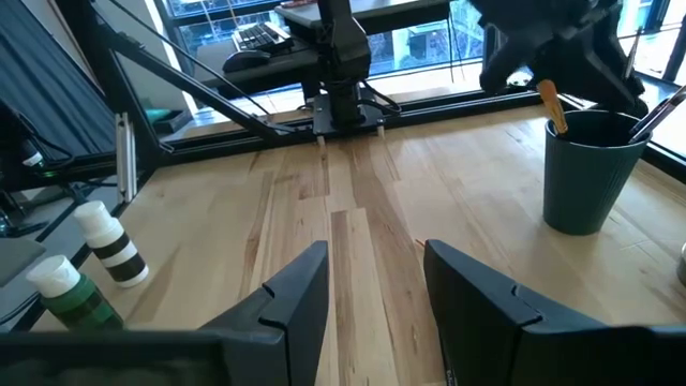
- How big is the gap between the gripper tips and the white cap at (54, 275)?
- 29.0 cm
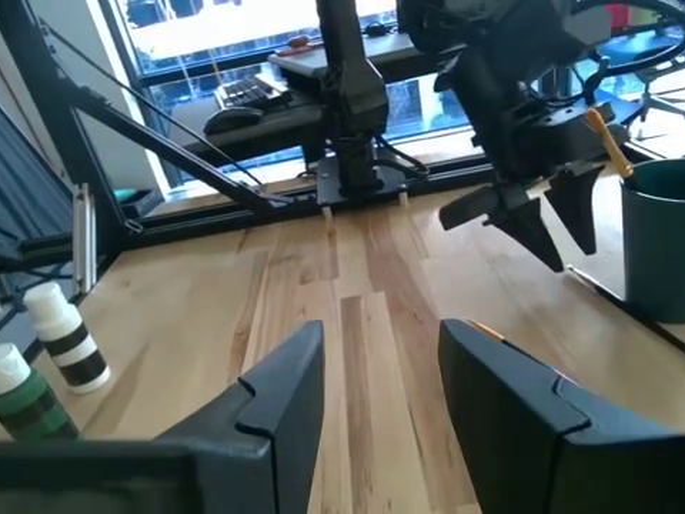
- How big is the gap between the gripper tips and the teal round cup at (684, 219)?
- 29.2 cm
